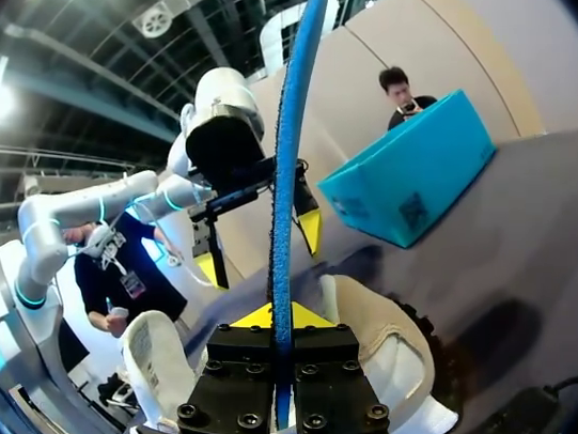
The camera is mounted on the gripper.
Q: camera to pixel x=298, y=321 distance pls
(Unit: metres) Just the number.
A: 0.10
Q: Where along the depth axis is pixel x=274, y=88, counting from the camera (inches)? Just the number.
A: 66
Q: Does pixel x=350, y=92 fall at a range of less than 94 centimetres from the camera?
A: no
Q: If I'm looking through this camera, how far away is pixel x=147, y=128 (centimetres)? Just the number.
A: 468
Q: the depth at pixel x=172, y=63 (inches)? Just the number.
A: 137
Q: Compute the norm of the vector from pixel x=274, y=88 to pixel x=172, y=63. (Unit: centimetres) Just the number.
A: 366
